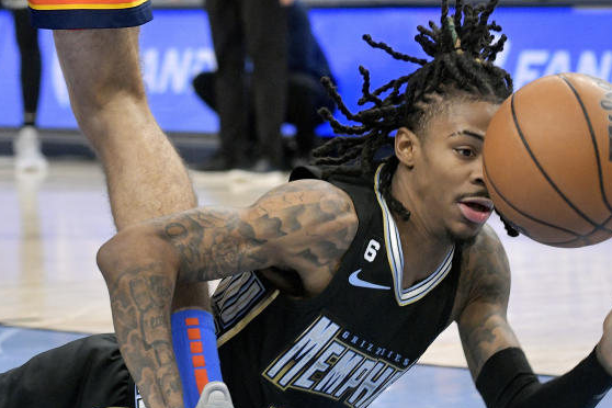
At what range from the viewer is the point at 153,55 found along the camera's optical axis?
39.8ft

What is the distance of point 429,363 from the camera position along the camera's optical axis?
470 cm

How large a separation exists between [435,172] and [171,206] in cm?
52

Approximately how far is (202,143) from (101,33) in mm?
8640

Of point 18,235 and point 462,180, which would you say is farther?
point 18,235

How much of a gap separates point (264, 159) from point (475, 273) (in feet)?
23.3

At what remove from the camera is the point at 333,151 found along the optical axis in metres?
3.38

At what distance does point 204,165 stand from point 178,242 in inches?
327

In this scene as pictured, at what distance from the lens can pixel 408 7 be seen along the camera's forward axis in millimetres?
11009

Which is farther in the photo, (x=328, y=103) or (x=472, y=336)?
(x=328, y=103)

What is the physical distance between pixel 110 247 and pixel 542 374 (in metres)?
1.81

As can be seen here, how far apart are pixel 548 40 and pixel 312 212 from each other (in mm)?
7733

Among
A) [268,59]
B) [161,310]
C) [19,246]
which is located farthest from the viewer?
[268,59]

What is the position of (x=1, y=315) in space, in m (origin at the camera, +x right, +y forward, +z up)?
(-1.00, 5.43, -0.37)

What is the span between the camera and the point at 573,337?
5.00 meters

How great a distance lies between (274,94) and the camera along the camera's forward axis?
10209 mm

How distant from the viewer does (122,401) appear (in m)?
3.12

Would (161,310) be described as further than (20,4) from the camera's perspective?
No

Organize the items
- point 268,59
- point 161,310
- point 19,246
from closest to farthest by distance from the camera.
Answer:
point 161,310, point 19,246, point 268,59

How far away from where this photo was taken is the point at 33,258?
22.8ft

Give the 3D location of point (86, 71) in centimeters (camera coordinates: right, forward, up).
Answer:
(-43, 325, 26)

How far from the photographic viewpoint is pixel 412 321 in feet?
10.2

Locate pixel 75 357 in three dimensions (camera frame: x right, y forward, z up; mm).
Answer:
(-446, 3191, -296)
